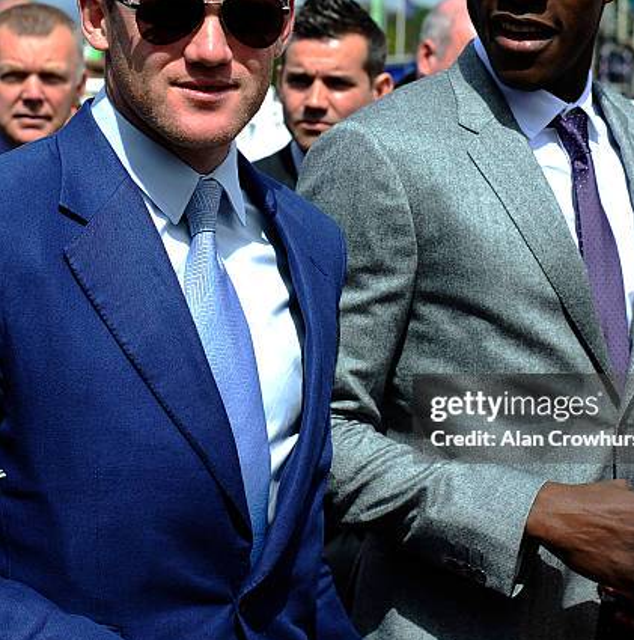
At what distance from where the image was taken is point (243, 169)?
230 centimetres

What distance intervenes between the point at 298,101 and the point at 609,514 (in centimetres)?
375

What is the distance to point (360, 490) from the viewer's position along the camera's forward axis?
241 centimetres

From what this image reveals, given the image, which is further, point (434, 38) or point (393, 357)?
point (434, 38)

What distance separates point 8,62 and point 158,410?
4418 millimetres

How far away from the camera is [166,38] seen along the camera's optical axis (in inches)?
80.3

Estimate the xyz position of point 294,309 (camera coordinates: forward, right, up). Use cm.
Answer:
(222, -4, 2)

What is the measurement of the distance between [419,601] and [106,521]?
30.5 inches

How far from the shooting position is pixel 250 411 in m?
2.03

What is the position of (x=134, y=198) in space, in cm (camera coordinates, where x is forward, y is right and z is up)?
(203, -26, 18)

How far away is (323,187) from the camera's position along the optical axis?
2.53m

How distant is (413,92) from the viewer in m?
2.60

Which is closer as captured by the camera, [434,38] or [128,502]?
[128,502]

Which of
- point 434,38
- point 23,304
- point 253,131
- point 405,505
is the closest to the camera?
point 23,304

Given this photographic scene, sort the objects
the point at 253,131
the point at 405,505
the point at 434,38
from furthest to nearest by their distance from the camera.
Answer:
1. the point at 253,131
2. the point at 434,38
3. the point at 405,505

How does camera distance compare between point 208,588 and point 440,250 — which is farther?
point 440,250

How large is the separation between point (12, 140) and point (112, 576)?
4.34 meters

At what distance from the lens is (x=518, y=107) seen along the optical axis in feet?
8.52

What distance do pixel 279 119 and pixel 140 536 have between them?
7.23 m

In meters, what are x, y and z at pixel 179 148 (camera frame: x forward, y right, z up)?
(2.10, -0.21, 0.26)

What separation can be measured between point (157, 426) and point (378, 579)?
783 mm

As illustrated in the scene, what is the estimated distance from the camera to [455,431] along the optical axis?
247 centimetres

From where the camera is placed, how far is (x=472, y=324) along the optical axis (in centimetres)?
242
